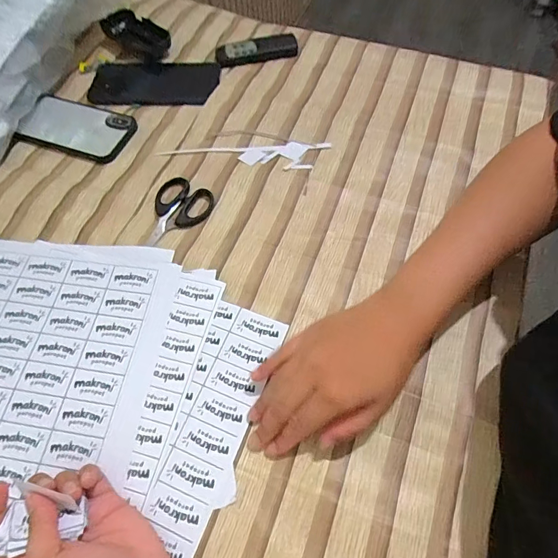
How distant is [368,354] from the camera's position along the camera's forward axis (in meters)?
0.289

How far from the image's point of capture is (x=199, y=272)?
1.310 feet

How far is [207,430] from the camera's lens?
13.13 inches

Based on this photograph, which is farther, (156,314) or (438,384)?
(156,314)

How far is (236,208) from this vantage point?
43.9 centimetres

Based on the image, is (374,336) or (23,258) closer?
(374,336)

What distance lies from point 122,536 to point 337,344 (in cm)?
19.7

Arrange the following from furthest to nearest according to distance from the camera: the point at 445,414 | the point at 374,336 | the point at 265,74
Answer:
the point at 265,74, the point at 445,414, the point at 374,336

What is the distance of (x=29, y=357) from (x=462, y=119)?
54.1 centimetres

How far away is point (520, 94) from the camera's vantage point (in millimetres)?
508

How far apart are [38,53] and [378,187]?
442 mm

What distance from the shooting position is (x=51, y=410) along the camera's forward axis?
1.126 ft

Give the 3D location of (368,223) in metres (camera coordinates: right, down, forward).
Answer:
(0.094, -0.058, 0.426)

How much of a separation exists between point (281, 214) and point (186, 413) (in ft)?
0.725

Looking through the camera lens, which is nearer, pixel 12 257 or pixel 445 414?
pixel 445 414

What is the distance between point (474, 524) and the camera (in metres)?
0.297

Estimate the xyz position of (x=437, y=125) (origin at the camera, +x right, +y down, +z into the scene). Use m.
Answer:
(0.194, -0.187, 0.498)

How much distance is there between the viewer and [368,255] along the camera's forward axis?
1.335 ft

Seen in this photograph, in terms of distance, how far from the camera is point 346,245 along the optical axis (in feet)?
1.354

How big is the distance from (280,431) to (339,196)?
255mm

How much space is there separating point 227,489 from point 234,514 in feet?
0.059

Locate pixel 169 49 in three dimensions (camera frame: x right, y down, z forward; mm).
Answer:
(-156, -327, 580)

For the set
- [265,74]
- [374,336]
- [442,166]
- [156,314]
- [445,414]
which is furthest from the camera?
[265,74]
